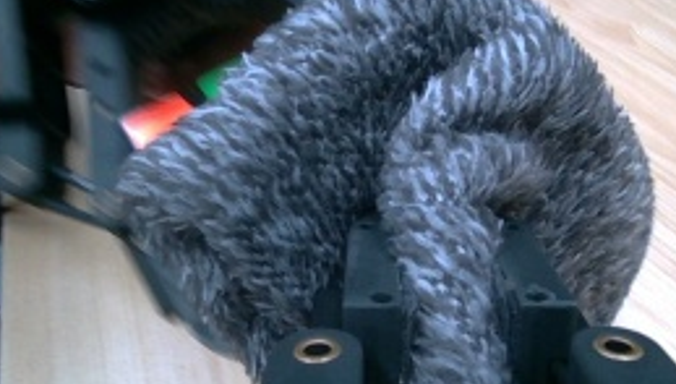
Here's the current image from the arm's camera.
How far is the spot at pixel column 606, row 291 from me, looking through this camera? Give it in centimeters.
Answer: I'd say 11.1 cm.
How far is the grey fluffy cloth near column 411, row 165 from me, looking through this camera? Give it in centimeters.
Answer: I'd say 8.5 cm.
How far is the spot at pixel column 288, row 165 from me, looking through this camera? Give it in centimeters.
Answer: I'd say 8.7 cm.
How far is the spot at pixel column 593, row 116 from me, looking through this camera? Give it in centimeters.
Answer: I'd say 8.9 cm.
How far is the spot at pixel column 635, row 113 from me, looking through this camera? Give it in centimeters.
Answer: I'd say 33.3 cm.
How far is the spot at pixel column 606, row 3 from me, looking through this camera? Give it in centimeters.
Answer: I'd say 43.3 cm.
